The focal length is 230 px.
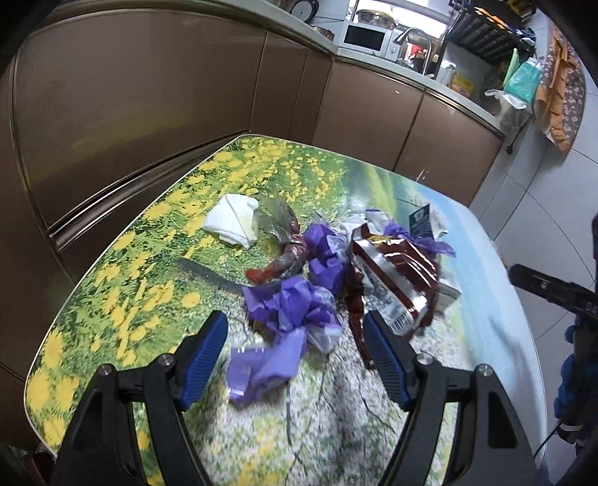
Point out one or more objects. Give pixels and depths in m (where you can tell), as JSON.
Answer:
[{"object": "flower meadow", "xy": [123, 269], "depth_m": 0.166}, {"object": "dark blue packet", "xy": [421, 221], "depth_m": 0.252}, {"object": "clear red-stained wrapper", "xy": [280, 239]}, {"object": "white tissue", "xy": [234, 221], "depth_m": 0.219}]

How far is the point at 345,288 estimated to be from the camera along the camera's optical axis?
19.2cm

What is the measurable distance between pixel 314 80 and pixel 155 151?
2.521ft

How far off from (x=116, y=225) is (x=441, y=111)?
1.23 meters

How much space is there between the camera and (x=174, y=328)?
0.14m

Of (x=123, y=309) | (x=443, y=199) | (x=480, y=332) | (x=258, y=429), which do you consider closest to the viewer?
(x=258, y=429)

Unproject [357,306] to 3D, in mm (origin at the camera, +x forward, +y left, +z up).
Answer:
(181, -51, -45)

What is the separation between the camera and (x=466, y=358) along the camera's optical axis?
16.5 cm

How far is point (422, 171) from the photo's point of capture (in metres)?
0.96

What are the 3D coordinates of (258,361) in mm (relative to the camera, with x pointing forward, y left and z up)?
(114, 21, -60)

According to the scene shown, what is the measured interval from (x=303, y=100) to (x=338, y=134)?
0.31 m

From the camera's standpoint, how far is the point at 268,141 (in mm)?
438

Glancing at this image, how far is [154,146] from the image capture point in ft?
1.09

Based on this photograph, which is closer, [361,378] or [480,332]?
[361,378]

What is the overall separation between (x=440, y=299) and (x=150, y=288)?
265 mm

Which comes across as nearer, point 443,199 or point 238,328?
point 238,328

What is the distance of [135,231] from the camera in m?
0.20

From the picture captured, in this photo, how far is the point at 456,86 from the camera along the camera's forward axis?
2.921 feet
